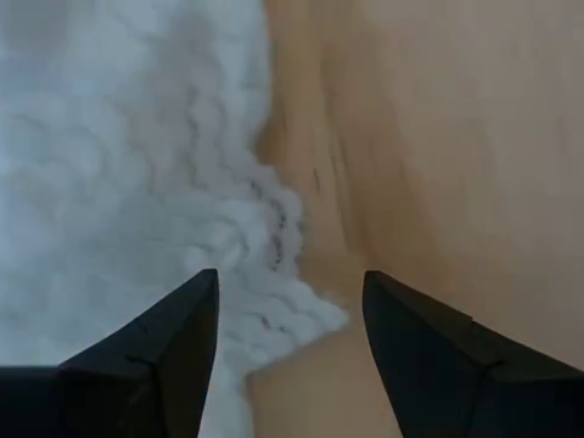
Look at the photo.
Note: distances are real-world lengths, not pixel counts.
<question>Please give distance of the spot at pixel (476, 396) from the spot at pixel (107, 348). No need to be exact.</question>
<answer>59 mm</answer>
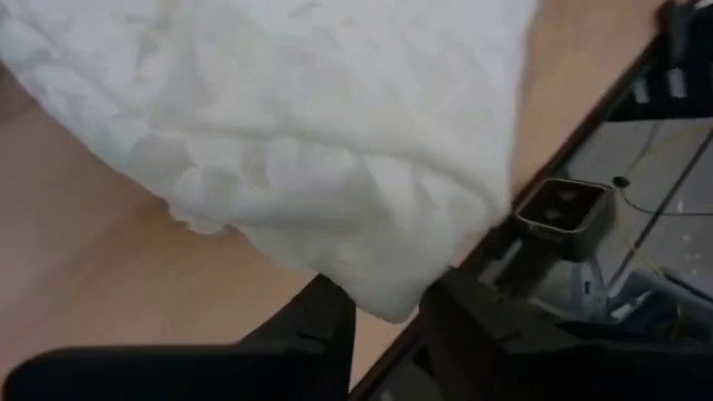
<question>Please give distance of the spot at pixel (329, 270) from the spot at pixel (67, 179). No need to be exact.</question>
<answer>112 mm</answer>
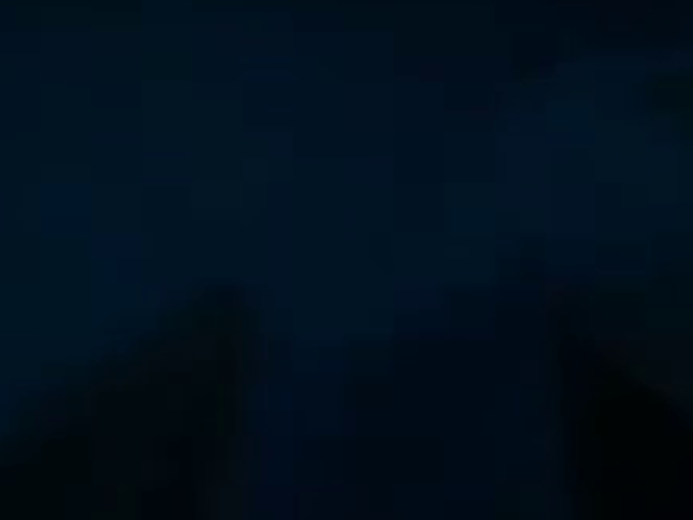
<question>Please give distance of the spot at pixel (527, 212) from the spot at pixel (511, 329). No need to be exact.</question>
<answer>18 mm</answer>
